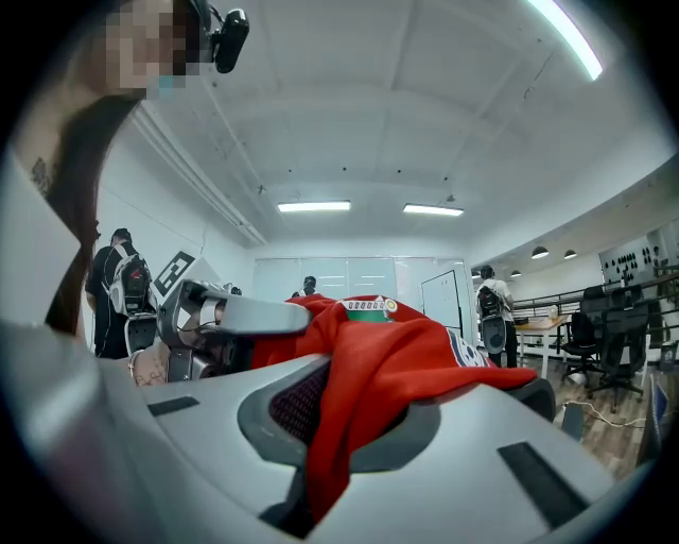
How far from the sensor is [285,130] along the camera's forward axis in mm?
2017

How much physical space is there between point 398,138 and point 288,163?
2.07 meters

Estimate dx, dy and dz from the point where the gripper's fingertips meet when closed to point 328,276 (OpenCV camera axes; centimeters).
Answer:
(-30.5, 5.6, 357.8)

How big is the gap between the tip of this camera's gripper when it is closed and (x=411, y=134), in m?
3.31

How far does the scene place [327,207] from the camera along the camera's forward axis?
264.7 centimetres

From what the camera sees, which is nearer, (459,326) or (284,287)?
(459,326)

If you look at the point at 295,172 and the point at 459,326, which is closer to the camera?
the point at 459,326

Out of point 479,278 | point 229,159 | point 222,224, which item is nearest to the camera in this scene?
point 229,159

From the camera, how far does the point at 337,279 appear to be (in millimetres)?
3673

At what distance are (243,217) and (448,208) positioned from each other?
3.82 metres

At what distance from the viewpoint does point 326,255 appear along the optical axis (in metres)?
3.79

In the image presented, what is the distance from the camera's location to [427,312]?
325.3cm

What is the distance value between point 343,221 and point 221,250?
286.9 centimetres

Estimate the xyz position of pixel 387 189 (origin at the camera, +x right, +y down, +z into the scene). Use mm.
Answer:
(986, -1769, 3142)

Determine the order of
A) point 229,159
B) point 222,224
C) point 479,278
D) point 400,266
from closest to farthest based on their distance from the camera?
point 229,159 → point 222,224 → point 400,266 → point 479,278

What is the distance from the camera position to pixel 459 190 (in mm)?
3189

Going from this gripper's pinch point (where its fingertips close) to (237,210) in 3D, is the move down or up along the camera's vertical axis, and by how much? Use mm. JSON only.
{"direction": "up", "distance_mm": 1127}

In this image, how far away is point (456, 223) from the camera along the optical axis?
4.05 m

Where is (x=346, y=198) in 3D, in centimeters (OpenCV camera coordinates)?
(10.5, -168.8, 345.7)

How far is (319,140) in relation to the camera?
89.55 inches

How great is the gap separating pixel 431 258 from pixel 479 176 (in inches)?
91.39

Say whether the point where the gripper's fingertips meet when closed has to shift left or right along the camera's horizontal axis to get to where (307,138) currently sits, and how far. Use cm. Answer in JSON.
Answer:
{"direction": "left", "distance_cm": 57.9}

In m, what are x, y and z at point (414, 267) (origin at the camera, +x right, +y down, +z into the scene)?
(1.807, -0.122, 3.786)

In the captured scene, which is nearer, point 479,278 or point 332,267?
point 332,267

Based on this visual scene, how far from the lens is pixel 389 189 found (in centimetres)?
314.2

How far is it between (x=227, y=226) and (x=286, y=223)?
1.41 metres

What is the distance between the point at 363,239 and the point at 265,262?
248.1cm
